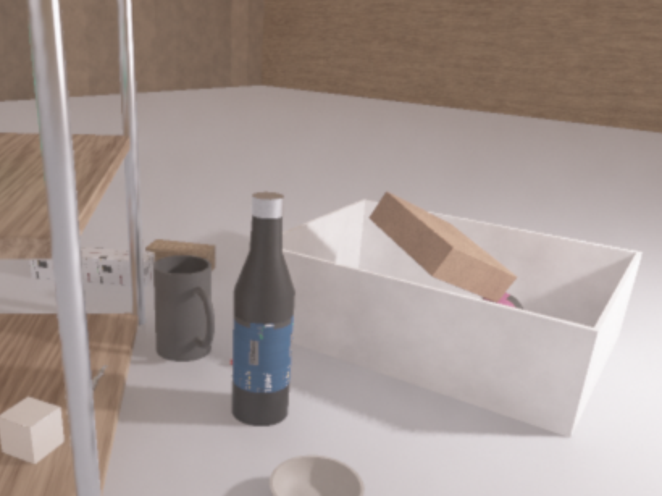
How far off is the box at (441, 249) from whoever took this picture?
=> Estimated at 29.3 in.
What is the distance between the camera and the block at (31, 430)?
=> About 20.6 in from the camera.
What's the distance from my viewpoint to the mug at (183, 307)?
=> Estimated at 28.9 in.
From the camera, how far is pixel (344, 466)?
=> It's roughly 22.1 in from the lens.
distance from camera to pixel (270, 414)?
=> About 25.3 in.
